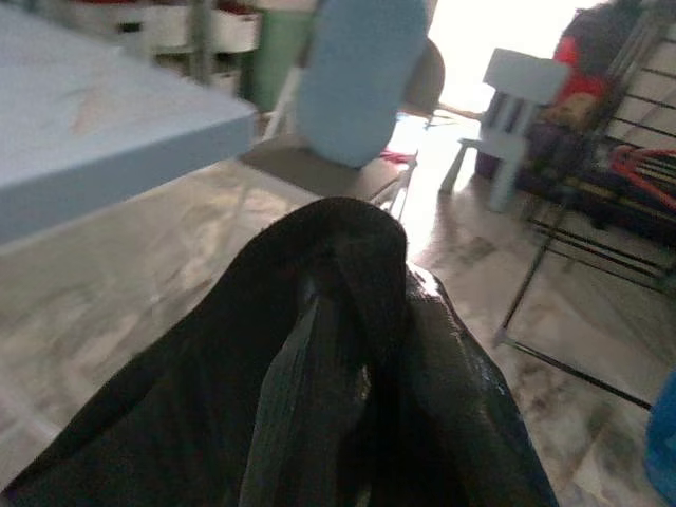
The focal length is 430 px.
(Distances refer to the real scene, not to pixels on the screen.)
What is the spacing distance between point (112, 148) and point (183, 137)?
0.222 feet

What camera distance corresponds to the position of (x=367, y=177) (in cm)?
110.3

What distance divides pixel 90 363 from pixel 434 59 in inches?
43.64

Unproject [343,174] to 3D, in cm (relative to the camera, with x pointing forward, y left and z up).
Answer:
(109.4, 0.0, 20.3)

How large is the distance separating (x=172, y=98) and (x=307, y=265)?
0.451 metres

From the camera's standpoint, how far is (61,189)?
323 millimetres

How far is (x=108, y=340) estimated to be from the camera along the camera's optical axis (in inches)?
42.37

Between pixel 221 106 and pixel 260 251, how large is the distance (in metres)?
0.419

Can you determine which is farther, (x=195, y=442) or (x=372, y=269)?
(x=195, y=442)

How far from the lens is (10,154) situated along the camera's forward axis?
321 millimetres

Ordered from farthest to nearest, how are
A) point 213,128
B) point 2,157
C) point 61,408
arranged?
point 61,408 > point 213,128 > point 2,157

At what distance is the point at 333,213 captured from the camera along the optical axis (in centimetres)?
9.4

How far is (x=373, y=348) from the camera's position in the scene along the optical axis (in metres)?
0.068

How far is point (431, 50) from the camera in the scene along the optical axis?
1064mm

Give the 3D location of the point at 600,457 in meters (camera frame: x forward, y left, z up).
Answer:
(1.072, -0.635, -0.503)

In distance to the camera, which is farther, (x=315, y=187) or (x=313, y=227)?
(x=315, y=187)

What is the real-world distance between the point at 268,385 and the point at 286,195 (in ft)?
3.124

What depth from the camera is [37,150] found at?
1.087 feet

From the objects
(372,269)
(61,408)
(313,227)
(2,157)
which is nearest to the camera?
(372,269)

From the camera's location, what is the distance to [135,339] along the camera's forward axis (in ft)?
3.578

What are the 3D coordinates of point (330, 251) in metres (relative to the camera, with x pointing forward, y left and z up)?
(0.088, 0.003, 0.001)

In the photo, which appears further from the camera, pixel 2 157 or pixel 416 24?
pixel 416 24

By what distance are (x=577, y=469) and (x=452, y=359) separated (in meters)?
1.217
